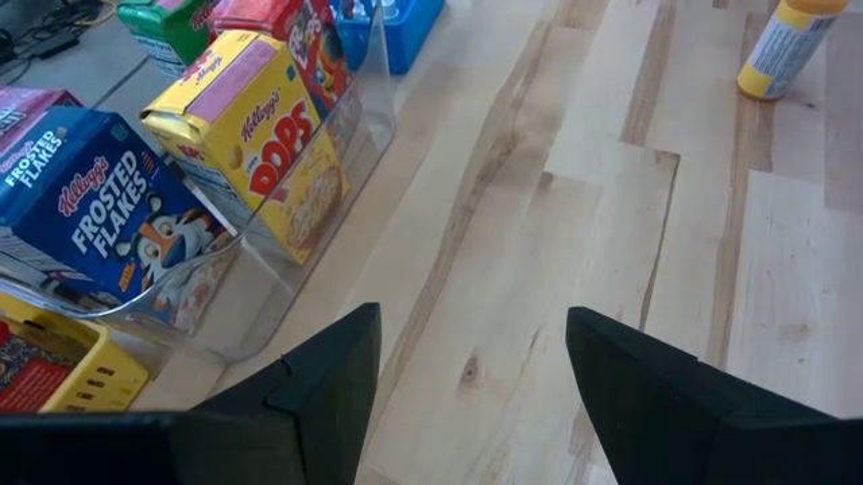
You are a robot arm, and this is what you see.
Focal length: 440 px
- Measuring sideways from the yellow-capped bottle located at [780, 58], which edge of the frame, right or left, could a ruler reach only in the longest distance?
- Left
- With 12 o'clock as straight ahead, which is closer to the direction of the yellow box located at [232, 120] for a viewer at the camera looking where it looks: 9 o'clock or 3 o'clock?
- 9 o'clock
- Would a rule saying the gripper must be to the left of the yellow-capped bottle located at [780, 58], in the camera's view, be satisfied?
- Yes
